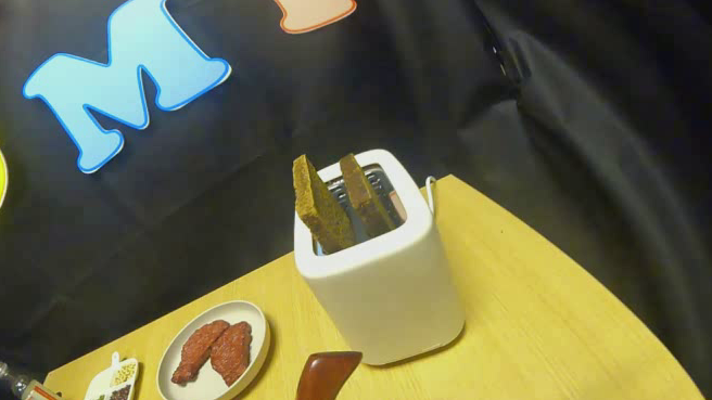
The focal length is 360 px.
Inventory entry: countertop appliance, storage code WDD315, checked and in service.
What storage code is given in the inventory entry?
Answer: The storage code is WDD315.
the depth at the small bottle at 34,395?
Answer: ~33.5cm
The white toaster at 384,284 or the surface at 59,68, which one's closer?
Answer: the white toaster at 384,284
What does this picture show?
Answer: A kitchen-style setup on a wooden table, with bread in a white toaster and a plate of browned meat beside it, in front of a dark cloth backdrop.
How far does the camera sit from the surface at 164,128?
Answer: ~56.0cm
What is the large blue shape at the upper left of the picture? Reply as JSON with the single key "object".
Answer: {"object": "letter M"}
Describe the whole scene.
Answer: A light wooden table holds a white toaster with two slices of dark bread sticking out, next to a plate with two pieces of reddish-brown meat. A small divided dish sits at the lower left, and a shiny brown object pokes in at the bottom edge. Behind the table hangs a black cloth with colorful letters on it.
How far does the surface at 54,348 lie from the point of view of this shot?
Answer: ~56.2cm
